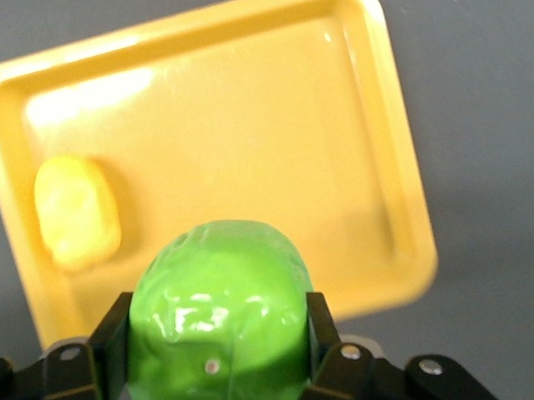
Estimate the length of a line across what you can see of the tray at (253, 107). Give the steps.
Physical size ≈ 32.7 cm
Opposite edges: (6, 232), (408, 128)
Apparent size = √((408 − 6)² + (232 − 128)²) = 415 px
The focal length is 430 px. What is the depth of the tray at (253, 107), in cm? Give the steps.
Distance from the camera = focal length × physical size ÷ apparent size = 430 × 32.7 ÷ 415 = 33.9 cm
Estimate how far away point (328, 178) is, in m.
0.358
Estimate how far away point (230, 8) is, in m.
0.329
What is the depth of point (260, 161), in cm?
35.8
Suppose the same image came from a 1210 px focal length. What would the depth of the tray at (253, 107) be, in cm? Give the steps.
Distance from the camera = focal length × physical size ÷ apparent size = 1210 × 32.7 ÷ 415 = 95.3 cm
